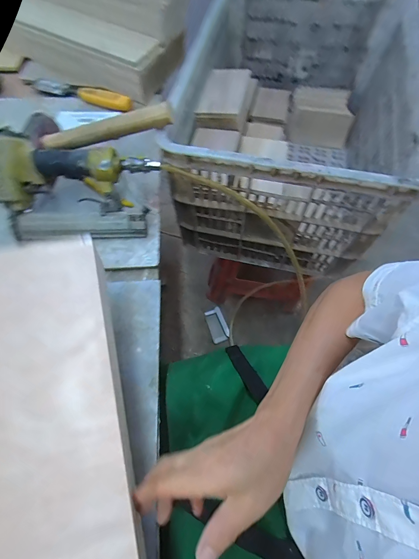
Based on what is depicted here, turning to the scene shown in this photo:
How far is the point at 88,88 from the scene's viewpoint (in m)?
0.570

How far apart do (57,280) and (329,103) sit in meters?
0.866

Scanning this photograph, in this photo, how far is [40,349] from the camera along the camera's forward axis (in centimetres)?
23.0

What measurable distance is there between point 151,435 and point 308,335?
23.8 centimetres

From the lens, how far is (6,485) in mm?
202

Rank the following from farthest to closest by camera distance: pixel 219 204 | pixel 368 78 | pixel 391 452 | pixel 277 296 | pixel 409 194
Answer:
pixel 277 296, pixel 368 78, pixel 219 204, pixel 409 194, pixel 391 452

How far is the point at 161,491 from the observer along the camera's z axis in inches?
9.13

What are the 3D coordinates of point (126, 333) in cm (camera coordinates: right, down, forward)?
(-12.4, 8.0, 41.4)

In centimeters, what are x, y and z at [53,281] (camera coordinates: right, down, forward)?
(-14.2, 0.2, 25.2)

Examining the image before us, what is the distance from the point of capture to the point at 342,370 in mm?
267

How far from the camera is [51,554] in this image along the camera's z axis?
0.650 ft

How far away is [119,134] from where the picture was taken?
0.452 m

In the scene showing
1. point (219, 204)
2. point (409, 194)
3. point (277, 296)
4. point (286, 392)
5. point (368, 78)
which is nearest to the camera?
point (286, 392)

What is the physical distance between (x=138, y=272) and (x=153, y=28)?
1.597ft

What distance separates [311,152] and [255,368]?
2.248 ft

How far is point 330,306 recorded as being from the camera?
1.103ft

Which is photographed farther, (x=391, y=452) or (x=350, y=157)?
(x=350, y=157)

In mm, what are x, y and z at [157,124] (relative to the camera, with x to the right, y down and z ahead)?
(-80, -238, 424)

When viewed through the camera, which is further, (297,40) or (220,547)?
(297,40)

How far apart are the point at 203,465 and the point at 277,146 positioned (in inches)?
21.58

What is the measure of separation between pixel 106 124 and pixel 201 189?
0.184 meters

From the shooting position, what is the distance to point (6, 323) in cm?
23.1

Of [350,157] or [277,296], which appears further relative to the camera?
[277,296]
